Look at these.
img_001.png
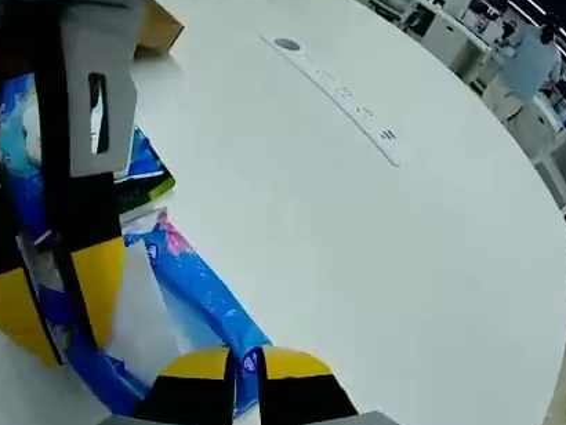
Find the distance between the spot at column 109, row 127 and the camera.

8 cm.

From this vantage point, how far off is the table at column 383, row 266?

24 cm.

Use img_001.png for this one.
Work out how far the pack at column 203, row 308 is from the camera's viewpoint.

13 cm.

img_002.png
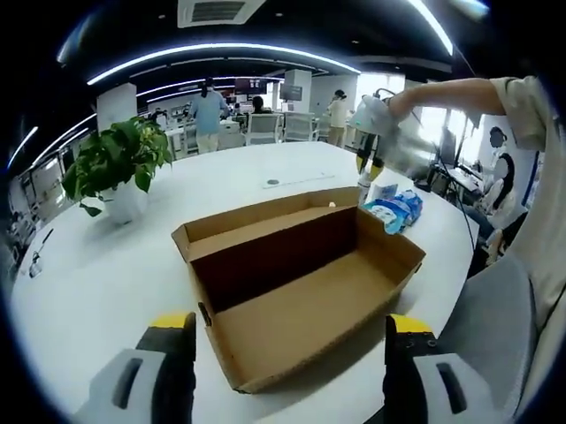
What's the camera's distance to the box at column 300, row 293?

27 cm.

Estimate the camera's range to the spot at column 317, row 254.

32 cm.

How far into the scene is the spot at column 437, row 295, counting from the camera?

26 cm.

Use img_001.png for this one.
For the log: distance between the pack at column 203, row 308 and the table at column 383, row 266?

16 cm.

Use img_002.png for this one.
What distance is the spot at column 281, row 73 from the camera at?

457 cm.

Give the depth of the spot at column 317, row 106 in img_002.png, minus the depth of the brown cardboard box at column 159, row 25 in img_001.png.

462 cm.

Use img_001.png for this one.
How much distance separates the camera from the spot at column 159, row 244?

14 cm.

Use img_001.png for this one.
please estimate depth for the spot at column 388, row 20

258 cm.

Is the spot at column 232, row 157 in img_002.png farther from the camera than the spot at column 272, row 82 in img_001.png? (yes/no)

Yes.

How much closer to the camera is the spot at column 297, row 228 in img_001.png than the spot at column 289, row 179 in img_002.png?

39 cm.

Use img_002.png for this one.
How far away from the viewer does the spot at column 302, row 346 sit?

20 cm.

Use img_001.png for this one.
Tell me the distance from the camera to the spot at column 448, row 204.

31 cm.

